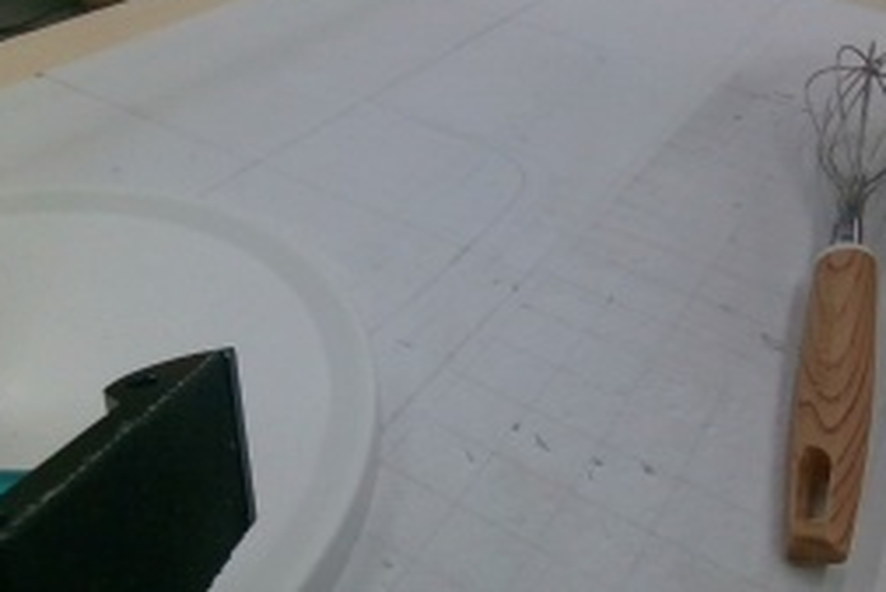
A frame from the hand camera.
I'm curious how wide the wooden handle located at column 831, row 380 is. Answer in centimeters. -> 2.0 cm
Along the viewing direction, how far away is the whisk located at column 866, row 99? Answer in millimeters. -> 413 mm
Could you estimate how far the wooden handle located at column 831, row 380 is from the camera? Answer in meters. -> 0.219 m
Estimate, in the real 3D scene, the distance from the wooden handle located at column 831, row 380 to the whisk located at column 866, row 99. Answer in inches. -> 10.2 in
